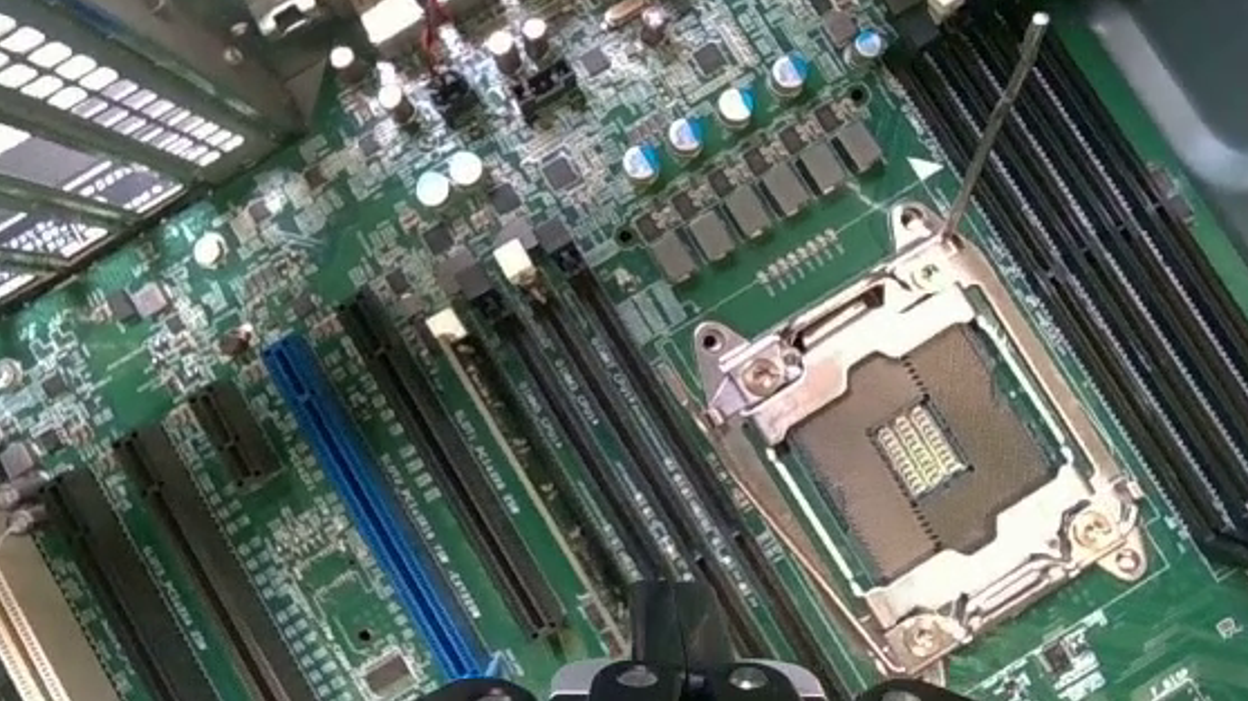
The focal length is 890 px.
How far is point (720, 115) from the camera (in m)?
0.21
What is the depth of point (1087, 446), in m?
0.21
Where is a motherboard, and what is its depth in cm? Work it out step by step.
Pixel: (597, 305)
Opposite edges: (90, 268), (1243, 266)
Apparent size = sqrt((1243 - 90)**2 + (268 - 266)**2) = 1153 px
Actual size ~ 28.2 cm
Distance from the camera = focal length * actual size / apparent size = 890 * 28.2 / 1153 = 21.8 cm
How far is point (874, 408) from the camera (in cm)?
20.8
